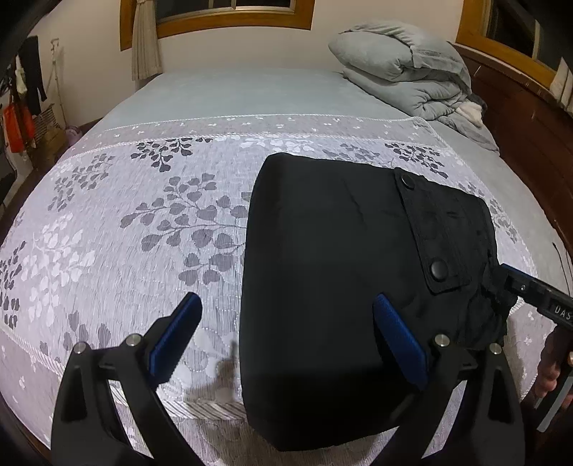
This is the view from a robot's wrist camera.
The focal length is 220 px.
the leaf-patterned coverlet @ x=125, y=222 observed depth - 247 mm
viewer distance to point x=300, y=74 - 1007 mm
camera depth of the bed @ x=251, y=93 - 695 mm
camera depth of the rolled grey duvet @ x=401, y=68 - 650 mm
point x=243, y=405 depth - 144 mm
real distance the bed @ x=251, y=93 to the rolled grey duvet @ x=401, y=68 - 655 mm
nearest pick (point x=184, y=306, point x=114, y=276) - point x=184, y=306
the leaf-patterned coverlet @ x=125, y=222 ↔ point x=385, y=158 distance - 506 mm
